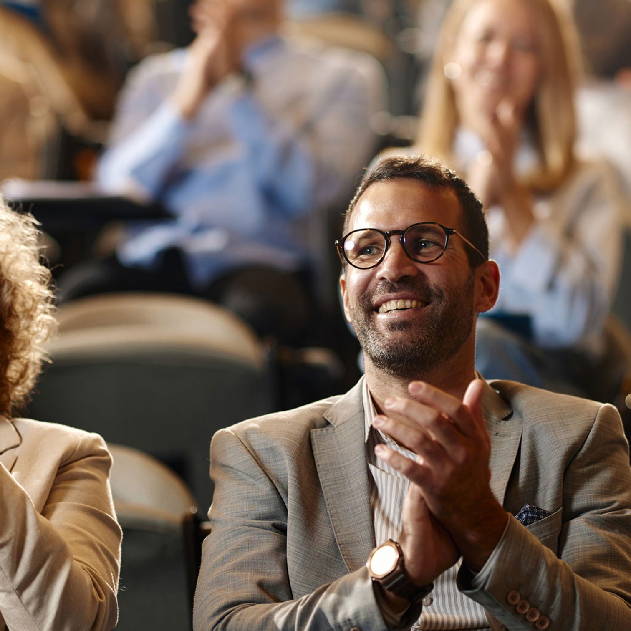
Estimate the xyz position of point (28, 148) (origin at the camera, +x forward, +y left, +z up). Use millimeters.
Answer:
(5189, 661, 383)

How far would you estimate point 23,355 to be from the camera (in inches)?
103

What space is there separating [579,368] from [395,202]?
1706mm

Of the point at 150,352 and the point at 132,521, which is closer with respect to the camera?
the point at 132,521

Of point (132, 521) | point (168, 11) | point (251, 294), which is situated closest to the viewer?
point (132, 521)

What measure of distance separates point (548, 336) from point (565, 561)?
1.96 m

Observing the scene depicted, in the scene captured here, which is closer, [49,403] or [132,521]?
[132,521]

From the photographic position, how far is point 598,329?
165 inches

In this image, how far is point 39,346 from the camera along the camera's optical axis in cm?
270

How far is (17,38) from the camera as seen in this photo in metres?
6.80

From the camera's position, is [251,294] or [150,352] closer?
[150,352]

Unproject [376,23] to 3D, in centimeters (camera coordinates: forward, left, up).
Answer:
(902, -24, 117)

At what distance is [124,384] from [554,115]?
1101 mm

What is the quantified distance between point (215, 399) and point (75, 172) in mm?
2296

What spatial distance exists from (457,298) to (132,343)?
1753mm

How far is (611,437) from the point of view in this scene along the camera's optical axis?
236 centimetres

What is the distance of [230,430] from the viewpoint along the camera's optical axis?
247 centimetres

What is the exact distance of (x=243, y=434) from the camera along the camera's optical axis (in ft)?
8.02

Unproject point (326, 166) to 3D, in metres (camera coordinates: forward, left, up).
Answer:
(5.68, -0.03, 0.38)

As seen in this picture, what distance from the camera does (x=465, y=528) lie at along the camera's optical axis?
2.01 meters

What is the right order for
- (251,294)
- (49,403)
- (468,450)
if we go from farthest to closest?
(251,294) → (49,403) → (468,450)

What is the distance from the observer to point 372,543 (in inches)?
90.7

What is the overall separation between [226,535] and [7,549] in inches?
12.6
